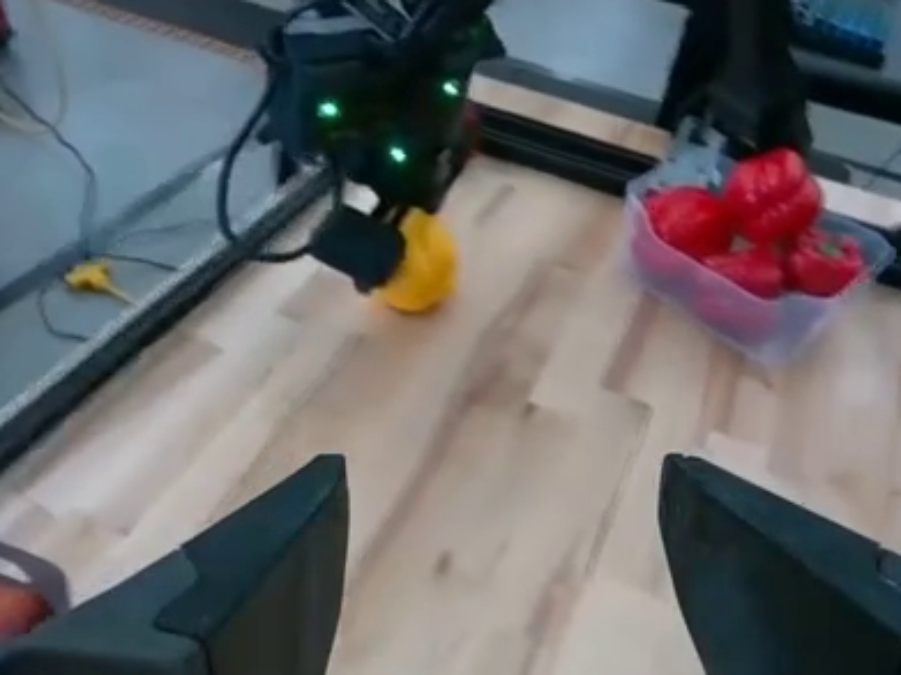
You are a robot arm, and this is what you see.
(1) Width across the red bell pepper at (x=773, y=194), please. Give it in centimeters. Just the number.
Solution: 6.8
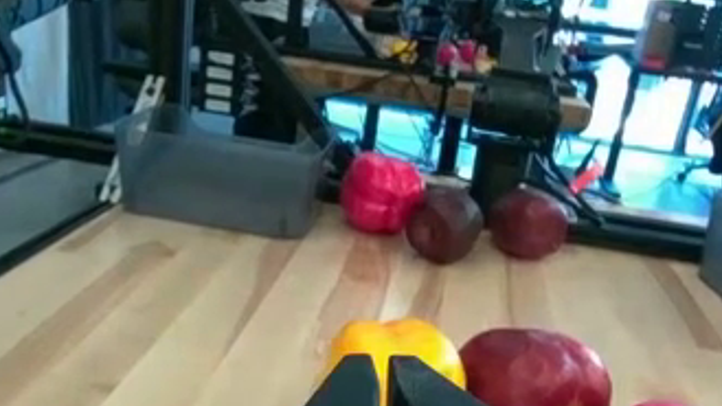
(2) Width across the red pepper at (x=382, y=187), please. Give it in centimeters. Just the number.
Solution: 7.6
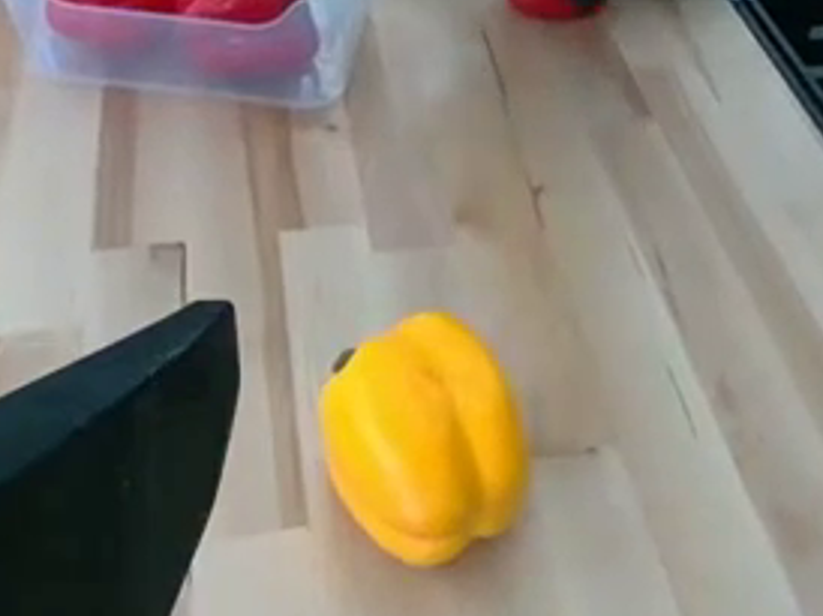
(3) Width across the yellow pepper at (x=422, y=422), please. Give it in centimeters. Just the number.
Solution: 7.1
